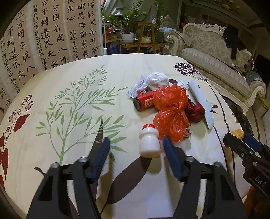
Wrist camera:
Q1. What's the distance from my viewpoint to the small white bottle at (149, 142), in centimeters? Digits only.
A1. 11.4

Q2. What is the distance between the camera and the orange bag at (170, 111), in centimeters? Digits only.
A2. 12.9

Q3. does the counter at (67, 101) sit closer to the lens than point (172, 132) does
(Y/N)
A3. N

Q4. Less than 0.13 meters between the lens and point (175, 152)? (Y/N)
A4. Y

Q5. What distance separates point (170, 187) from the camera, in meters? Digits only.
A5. 0.095

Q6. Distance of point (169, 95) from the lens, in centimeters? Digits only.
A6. 13.2

